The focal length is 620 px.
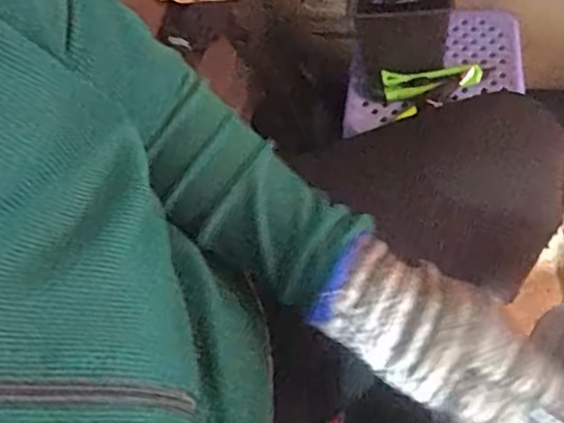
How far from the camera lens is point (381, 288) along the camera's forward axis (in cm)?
37.5

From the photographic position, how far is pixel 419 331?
362 mm

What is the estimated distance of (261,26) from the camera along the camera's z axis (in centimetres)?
95.8

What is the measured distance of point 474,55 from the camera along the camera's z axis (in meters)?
0.803

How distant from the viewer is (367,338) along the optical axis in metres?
0.376

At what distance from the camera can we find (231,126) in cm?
44.0

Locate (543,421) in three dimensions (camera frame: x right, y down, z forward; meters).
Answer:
(0.156, 0.125, 0.364)

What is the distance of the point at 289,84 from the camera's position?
3.298 ft

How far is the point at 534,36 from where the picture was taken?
88.9 cm

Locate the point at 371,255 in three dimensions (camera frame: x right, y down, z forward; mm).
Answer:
(57, 26, 388)

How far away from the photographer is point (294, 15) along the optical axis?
0.942 metres

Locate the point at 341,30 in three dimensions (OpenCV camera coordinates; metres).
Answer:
(0.094, -0.282, 0.942)
